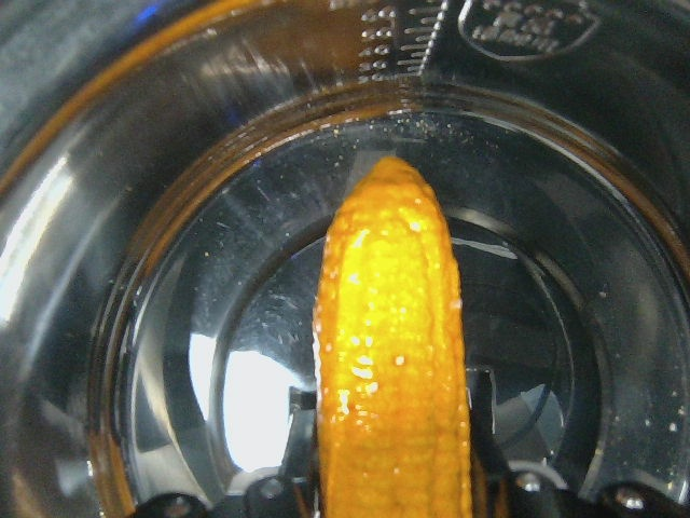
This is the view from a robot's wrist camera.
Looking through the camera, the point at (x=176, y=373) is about 6.6 inches away.
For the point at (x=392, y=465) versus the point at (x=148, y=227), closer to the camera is the point at (x=392, y=465).
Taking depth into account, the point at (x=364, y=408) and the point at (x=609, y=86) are 4.0 inches apart.
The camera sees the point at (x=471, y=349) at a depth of 6.9 inches.
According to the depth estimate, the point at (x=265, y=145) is 6.2 inches from the camera.
